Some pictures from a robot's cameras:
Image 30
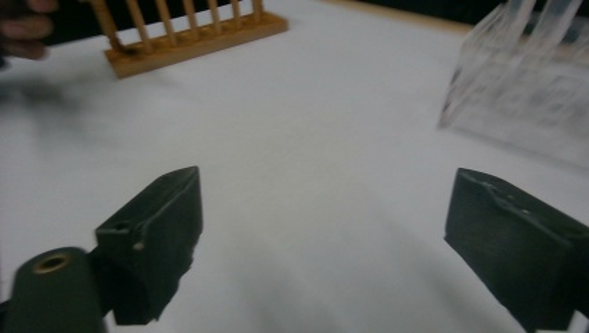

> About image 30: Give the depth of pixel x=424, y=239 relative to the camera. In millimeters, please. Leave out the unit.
168
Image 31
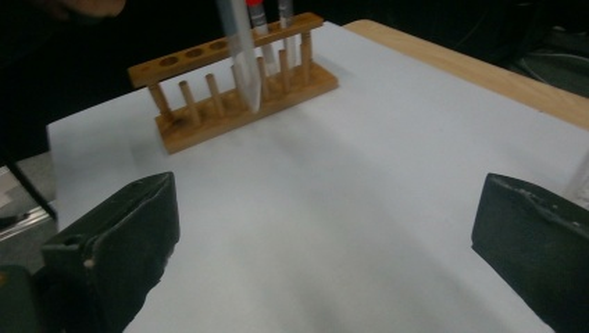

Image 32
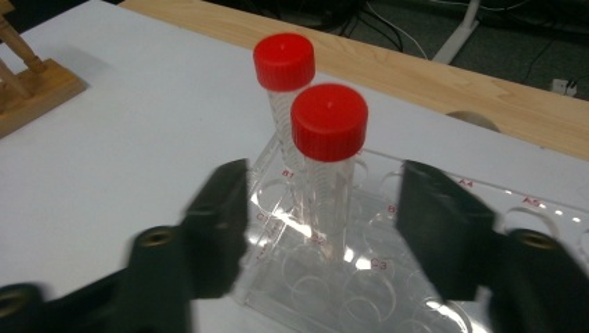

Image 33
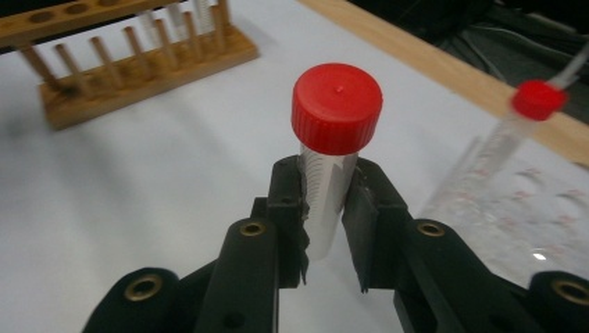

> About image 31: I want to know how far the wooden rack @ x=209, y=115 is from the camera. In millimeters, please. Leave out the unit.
379
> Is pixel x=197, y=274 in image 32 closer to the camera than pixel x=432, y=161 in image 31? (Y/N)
Y
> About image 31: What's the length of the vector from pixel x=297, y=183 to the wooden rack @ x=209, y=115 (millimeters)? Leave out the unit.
155
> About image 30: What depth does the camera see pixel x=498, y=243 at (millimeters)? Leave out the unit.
73
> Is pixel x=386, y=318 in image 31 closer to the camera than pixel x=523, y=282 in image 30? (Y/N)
N
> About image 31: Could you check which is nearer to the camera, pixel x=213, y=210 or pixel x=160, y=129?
pixel x=213, y=210
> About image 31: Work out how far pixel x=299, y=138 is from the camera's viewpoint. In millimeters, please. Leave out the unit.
355
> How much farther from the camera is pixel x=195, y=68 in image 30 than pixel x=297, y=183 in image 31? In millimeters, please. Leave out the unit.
53
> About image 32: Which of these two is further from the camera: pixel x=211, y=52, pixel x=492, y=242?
pixel x=211, y=52
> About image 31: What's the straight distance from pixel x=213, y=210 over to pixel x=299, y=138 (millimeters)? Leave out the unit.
130
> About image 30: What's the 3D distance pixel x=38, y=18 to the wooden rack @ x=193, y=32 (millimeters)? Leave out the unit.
154
